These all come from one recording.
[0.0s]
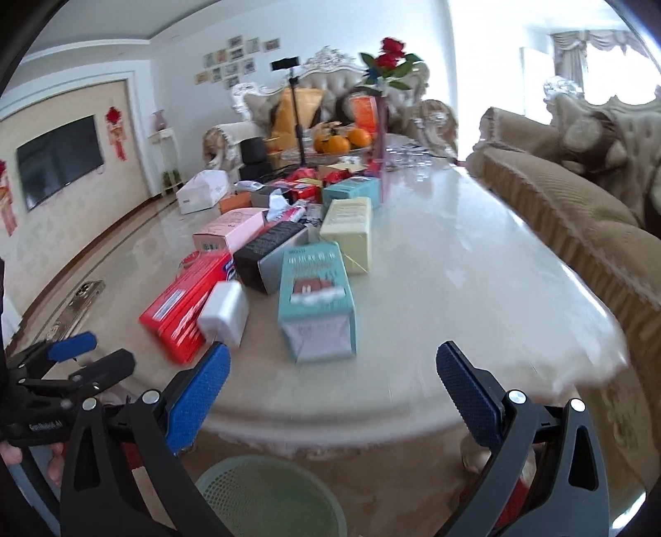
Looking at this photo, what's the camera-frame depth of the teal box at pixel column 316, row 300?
Looks like 15.1 cm.
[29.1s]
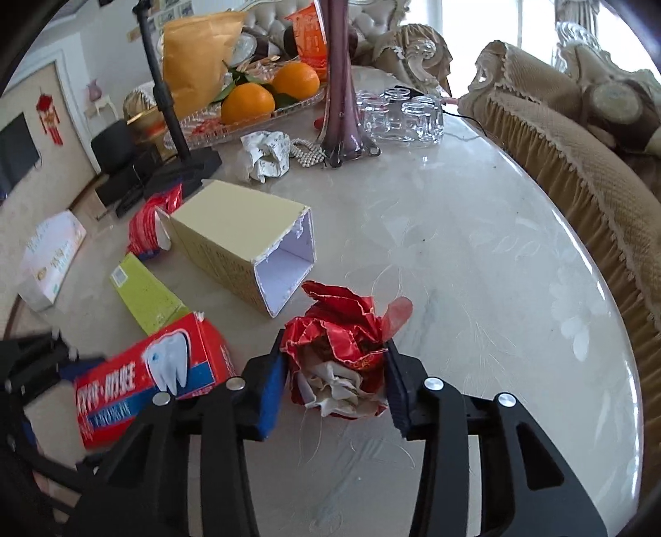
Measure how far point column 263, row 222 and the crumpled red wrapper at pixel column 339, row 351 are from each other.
It's about 7.3 cm.
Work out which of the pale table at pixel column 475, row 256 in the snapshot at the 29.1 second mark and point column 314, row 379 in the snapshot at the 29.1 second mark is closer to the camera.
Point column 314, row 379 in the snapshot at the 29.1 second mark is the nearer one.
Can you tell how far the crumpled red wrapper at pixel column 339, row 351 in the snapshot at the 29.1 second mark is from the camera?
I'd say 9.3 cm.
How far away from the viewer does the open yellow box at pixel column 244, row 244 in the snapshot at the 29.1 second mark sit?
The depth is 11.3 cm.
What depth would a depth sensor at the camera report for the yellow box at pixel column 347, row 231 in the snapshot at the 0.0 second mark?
Estimated at 22.4 cm.
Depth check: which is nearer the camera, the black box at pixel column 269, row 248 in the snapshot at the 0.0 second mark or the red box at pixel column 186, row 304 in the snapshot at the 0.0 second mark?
The red box is the nearer one.
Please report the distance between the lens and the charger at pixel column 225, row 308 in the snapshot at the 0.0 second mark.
The depth is 17.0 cm.
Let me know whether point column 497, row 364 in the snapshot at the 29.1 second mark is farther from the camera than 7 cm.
Yep
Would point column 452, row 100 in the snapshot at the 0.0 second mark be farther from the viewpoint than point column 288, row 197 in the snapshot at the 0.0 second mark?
Yep
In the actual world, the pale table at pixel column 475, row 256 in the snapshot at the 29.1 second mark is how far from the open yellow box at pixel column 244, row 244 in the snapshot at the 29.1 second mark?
Roughly 14.3 cm.
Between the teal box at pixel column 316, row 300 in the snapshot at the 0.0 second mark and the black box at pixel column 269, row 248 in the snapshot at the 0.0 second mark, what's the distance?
It's about 9.8 cm.
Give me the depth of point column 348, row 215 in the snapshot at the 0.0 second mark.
It's about 25.2 cm away.
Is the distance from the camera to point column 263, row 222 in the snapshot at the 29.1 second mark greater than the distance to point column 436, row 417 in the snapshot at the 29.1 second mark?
Yep
